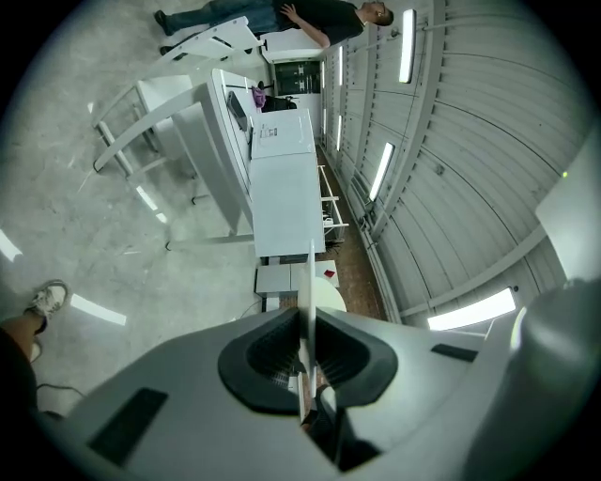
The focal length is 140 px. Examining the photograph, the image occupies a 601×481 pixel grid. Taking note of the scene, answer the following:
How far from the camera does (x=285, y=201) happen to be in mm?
469

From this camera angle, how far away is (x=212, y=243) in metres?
0.77

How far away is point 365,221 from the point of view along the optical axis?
3.54m

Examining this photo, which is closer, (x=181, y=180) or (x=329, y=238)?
(x=181, y=180)

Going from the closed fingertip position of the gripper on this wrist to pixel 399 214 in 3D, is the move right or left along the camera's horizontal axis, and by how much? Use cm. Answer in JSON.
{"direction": "right", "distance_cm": 196.2}

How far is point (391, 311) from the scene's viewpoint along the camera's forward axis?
7.706 ft

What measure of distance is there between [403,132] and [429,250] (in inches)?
83.32

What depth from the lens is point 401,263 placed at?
8.524ft

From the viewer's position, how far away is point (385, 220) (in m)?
2.98

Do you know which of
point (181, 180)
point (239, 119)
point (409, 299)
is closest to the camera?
point (239, 119)

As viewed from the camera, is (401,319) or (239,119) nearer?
(239,119)

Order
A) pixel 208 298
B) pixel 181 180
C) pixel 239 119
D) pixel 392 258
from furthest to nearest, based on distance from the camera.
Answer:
pixel 392 258 → pixel 208 298 → pixel 181 180 → pixel 239 119

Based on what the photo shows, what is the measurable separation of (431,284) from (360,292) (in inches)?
58.43

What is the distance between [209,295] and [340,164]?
18.017ft

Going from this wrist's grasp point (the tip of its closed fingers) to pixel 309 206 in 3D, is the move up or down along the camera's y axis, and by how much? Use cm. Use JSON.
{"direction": "up", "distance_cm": 16.5}

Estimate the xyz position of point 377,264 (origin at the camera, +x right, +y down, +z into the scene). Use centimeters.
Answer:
(164.9, 55.3, 286.2)

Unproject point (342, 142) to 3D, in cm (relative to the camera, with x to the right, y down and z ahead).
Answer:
(142.2, -344.5, 438.5)

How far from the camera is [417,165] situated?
1803 mm

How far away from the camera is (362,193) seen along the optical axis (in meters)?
3.66

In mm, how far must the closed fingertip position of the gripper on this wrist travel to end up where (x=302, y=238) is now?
369

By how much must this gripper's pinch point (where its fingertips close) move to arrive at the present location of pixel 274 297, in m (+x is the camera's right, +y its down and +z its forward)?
(-0.564, 1.125, 2.616)

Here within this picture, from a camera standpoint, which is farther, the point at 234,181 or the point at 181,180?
the point at 181,180

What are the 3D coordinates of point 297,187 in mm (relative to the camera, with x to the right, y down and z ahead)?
(-17, -177, 469)

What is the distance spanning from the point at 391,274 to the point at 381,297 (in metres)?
0.61

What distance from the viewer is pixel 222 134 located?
321mm

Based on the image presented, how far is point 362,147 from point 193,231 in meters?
4.36

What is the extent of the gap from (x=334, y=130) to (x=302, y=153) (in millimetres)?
5289
